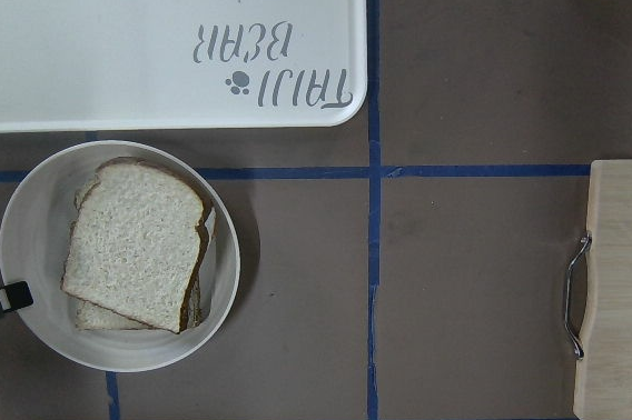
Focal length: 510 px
the bread at <140, 237> how wide
A) 11.3 centimeters
B) 7.2 centimeters
A)
Distance of the bread at <140, 237> from the lens?
A) 42.8 centimeters
B) 87.4 centimeters
A)
what's the real distance the bread at <140, 237> to the plate at <41, 212>
A) 16.7 centimeters
B) 9.9 centimeters
B)
What's the distance from my viewpoint to the plate at <41, 212>?
A) 44.6 centimeters
B) 278.1 centimeters
C) 151.1 centimeters
D) 82.1 centimeters
A)
